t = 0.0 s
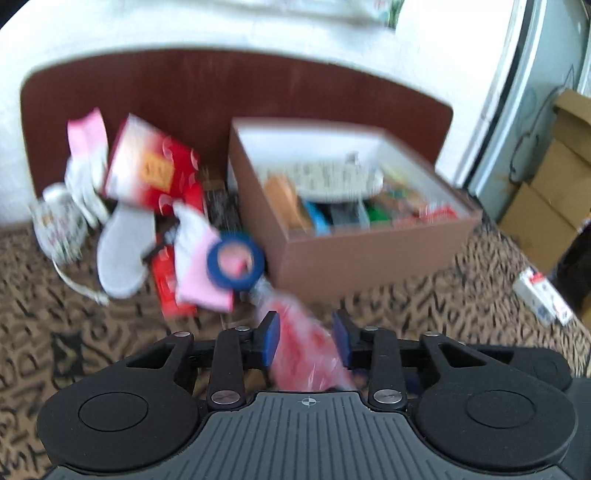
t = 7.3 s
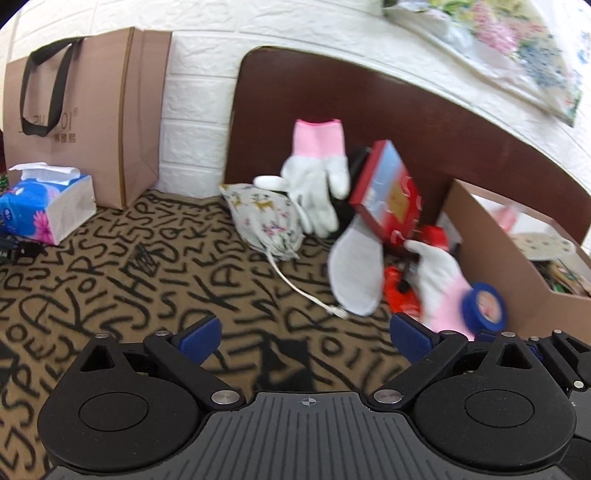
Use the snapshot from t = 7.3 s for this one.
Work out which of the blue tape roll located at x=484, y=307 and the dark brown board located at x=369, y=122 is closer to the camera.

the blue tape roll

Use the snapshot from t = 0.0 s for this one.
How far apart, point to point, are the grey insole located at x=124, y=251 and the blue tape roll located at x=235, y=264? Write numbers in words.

sixteen centimetres

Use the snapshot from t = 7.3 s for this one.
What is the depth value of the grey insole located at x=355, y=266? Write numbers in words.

thirty-two centimetres

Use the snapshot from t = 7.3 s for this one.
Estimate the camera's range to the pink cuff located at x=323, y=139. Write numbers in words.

thirty-six centimetres

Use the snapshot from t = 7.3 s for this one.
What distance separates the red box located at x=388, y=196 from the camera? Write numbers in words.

thirty-three centimetres

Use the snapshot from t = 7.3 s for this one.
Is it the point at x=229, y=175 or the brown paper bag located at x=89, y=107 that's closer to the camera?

the brown paper bag located at x=89, y=107

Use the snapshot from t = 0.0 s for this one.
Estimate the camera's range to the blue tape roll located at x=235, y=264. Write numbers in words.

twenty-six centimetres

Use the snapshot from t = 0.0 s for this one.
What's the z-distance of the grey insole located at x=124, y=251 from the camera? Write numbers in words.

twenty-nine centimetres

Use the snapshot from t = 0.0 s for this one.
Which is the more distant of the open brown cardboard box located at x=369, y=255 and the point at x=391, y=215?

the point at x=391, y=215

